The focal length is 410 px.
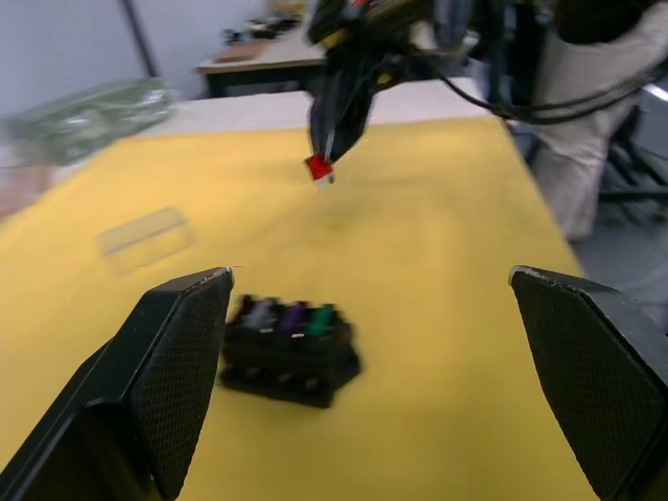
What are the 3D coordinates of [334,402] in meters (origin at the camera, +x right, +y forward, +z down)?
(-0.001, 0.202, 0.074)

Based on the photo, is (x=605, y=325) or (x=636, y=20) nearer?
(x=605, y=325)

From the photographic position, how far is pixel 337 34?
0.247 metres

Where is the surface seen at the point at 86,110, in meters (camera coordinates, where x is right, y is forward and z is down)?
(-0.364, 0.592, -0.204)

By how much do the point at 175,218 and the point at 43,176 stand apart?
318 mm

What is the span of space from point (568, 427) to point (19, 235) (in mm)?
476

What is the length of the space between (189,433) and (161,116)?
2.388 feet

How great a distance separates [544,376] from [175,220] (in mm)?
314

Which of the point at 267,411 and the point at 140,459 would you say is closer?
the point at 140,459

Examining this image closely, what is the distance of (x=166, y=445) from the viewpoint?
0.215 ft

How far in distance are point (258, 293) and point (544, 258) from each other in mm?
190

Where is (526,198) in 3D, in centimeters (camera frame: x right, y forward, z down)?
(15.5, 33.5, -4.2)

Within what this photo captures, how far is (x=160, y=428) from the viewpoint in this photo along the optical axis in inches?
2.51

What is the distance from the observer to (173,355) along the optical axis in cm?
6.8

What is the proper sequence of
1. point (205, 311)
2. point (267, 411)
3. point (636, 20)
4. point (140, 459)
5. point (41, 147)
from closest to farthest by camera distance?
point (140, 459) < point (205, 311) < point (267, 411) < point (636, 20) < point (41, 147)

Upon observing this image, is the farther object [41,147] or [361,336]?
[41,147]

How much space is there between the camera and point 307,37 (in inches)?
10.01

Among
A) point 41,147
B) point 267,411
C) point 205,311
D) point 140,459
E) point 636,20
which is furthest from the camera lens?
point 41,147

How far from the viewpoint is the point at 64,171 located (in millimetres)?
564

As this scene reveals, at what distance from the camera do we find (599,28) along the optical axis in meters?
0.275

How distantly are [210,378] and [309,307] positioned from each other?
5.25 inches

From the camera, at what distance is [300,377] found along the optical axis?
8.07 inches

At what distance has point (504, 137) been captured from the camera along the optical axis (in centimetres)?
44.3
